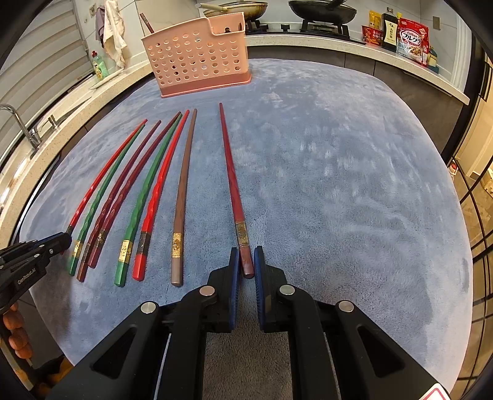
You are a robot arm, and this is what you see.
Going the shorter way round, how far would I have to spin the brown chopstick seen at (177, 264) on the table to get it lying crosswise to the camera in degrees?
87
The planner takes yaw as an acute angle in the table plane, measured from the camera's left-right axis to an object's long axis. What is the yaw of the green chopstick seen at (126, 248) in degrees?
78
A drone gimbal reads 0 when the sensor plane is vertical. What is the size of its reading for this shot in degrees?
54
